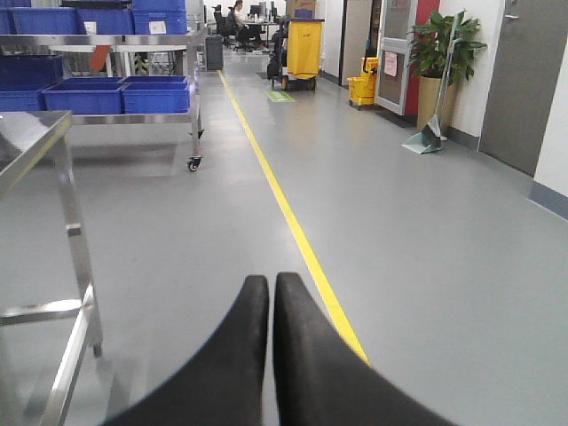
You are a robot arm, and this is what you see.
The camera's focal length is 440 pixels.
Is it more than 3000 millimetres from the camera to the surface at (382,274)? no
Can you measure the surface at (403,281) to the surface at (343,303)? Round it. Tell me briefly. The distance from the surface at (403,281) to the surface at (343,303) is 31 centimetres.
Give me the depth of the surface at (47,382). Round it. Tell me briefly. Along the camera's viewing axis, the surface at (47,382) is 131 centimetres out.
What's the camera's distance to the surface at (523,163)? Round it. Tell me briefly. Looking through the camera, the surface at (523,163) is about 309 centimetres away.
